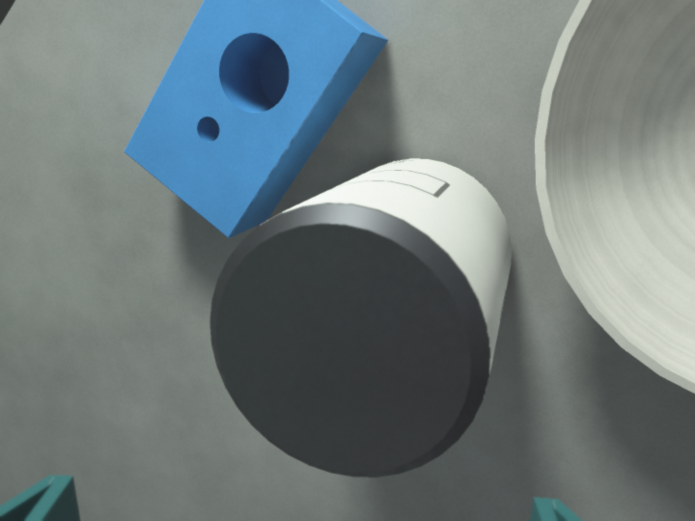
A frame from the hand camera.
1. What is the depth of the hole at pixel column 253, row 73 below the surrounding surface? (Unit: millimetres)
34 millimetres.
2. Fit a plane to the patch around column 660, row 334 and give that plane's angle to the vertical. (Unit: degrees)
34°.
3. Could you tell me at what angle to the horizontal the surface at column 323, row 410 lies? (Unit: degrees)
0°.
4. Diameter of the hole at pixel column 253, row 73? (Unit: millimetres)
27 millimetres.
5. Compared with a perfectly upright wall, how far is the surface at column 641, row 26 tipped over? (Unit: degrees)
47°.
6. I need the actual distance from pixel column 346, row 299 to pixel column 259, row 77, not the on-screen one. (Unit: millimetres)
140 millimetres.
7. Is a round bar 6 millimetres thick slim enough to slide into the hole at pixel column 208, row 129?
Yes.
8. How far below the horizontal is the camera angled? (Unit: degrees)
67°.
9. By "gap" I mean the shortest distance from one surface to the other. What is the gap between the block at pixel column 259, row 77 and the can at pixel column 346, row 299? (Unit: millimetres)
22 millimetres.
